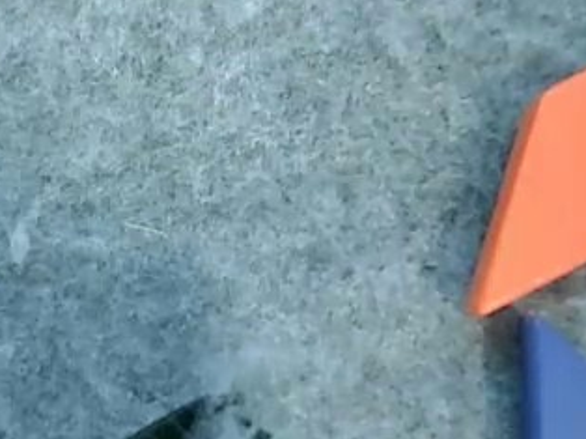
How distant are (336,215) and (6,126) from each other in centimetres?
5.6

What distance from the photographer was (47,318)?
0.434 ft

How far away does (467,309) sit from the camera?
0.432 feet

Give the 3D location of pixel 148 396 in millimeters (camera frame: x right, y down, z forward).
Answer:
(-23, 28, 130)

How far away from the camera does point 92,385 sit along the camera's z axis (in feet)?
0.428

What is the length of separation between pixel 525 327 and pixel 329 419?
3.2cm

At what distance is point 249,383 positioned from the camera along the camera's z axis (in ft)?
0.427

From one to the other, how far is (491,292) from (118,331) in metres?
0.057

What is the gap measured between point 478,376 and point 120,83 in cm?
7.4

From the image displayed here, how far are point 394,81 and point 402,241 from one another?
1.01 inches

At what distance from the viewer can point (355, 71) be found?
5.43 inches

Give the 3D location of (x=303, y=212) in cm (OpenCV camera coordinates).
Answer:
(0.2, -0.1, 13.4)

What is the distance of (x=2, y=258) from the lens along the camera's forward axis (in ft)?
0.439

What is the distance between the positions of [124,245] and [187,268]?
11 mm

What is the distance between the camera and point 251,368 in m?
0.131

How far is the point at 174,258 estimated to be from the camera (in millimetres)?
134

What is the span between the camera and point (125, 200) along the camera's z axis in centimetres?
13.5

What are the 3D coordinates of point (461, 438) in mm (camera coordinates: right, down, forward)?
(26, 33, 129)
